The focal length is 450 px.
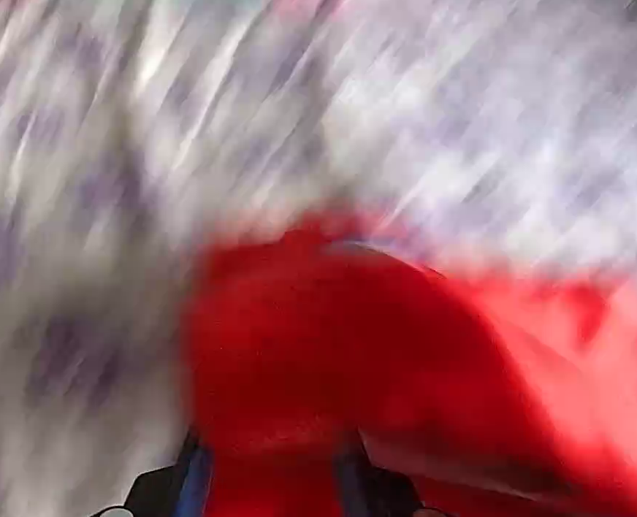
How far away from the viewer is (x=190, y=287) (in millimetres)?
190

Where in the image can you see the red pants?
(419, 358)

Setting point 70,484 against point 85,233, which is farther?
point 85,233

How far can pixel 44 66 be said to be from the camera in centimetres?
27.5

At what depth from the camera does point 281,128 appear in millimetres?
277

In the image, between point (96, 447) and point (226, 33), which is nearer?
point (96, 447)

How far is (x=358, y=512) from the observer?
0.080 meters

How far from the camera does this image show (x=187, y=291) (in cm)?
18.8

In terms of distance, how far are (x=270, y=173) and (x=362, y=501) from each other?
198 millimetres

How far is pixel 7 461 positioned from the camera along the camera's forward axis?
0.120 meters

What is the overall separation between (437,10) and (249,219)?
0.533 meters

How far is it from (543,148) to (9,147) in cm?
43.7

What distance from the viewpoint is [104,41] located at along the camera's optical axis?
306mm

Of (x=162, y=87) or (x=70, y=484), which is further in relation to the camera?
(x=162, y=87)

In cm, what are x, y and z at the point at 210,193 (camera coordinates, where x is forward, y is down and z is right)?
(23.0, -3.5, -5.6)

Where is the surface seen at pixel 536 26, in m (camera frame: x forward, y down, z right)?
(0.633, -0.407, 0.377)

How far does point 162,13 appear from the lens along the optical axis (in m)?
0.349

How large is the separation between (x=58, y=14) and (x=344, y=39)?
0.267 meters
